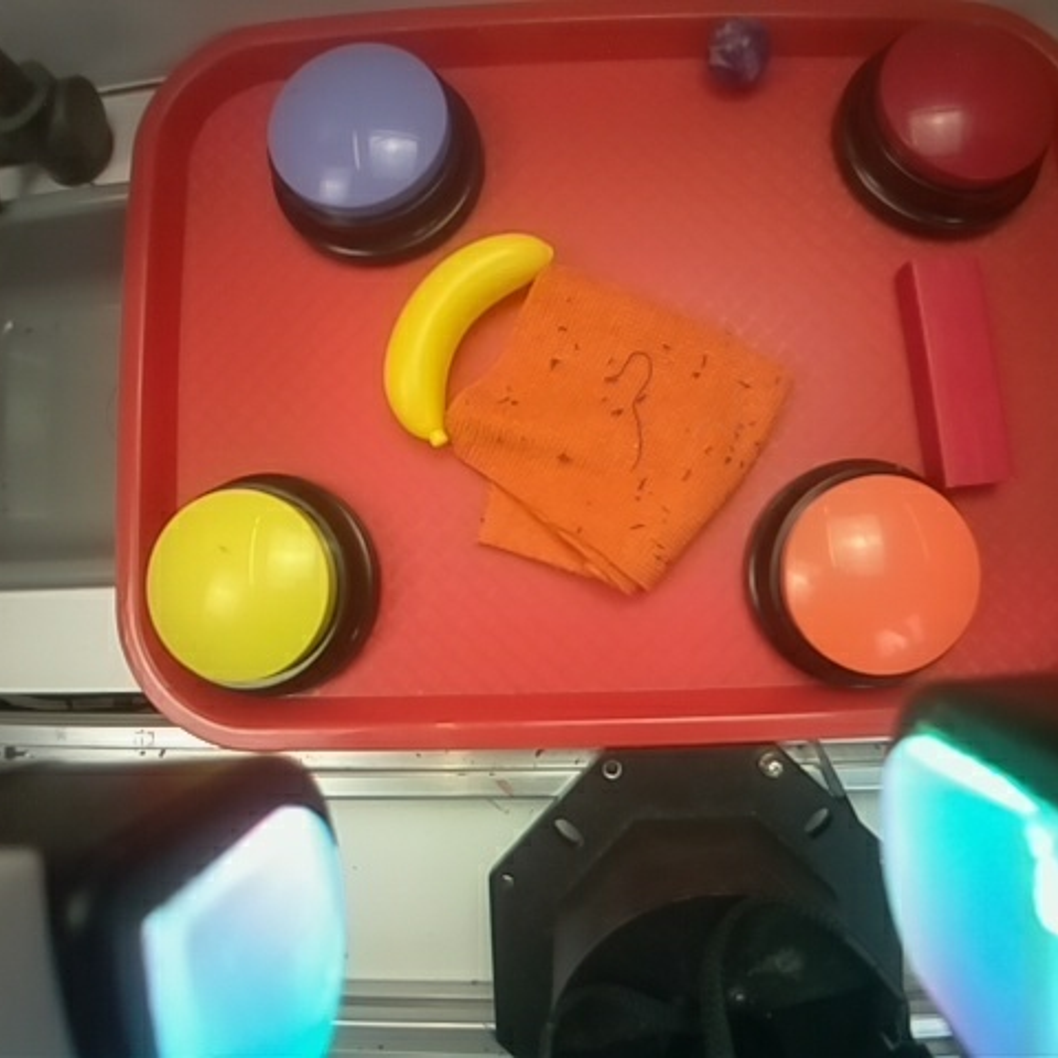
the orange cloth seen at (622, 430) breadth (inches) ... 4
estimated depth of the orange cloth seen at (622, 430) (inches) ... 11
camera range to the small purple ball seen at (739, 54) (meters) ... 0.28
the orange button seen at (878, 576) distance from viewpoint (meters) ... 0.26
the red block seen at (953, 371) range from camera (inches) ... 11
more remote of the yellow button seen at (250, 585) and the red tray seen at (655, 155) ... red tray
